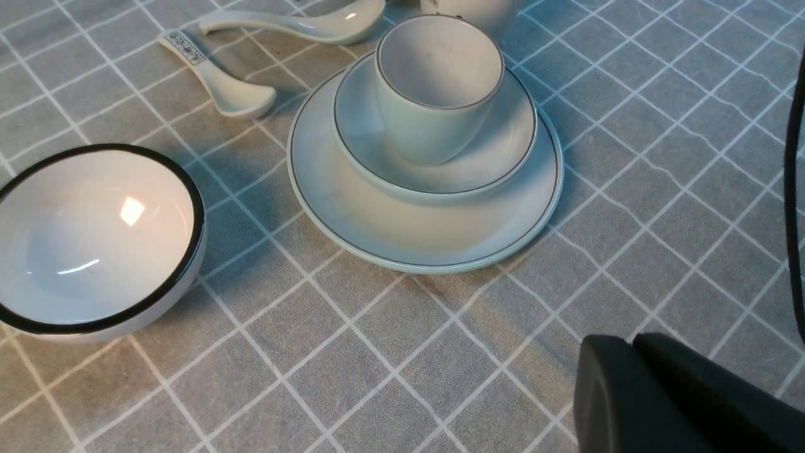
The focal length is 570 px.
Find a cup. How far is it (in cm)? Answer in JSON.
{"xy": [440, 68], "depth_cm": 34.4}
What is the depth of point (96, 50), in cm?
42.3
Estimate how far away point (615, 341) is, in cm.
11.0
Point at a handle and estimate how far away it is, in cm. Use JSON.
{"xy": [222, 19], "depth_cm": 44.4}
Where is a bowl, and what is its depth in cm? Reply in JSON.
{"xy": [104, 231], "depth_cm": 32.4}
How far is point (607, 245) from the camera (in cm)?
37.0
